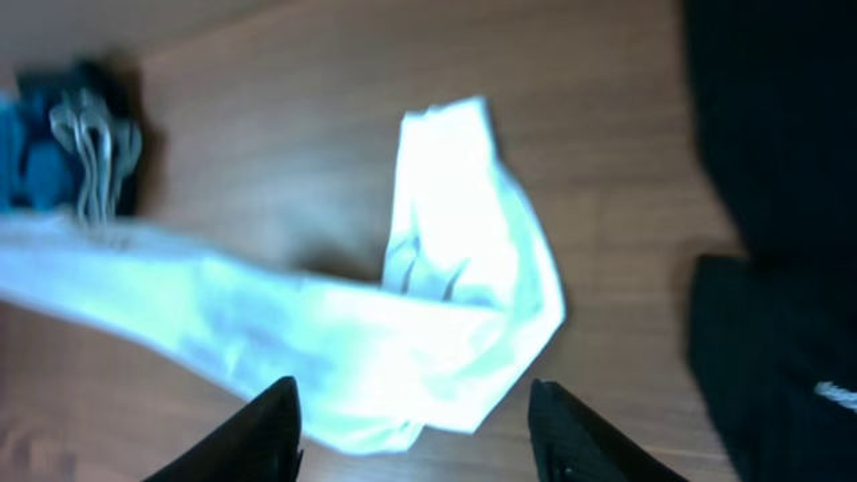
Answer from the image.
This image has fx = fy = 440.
Distance from the jaw tips to the white fabric located at 406,354 along the approach axis (cm)? Roughly is fine. Answer in JSON.
=> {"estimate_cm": 25}
How far does the white fabric located at 406,354 sit to either side of the jaws (cm)? Roughly is fine. Answer in JSON. Positive means right.
=> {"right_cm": -2}
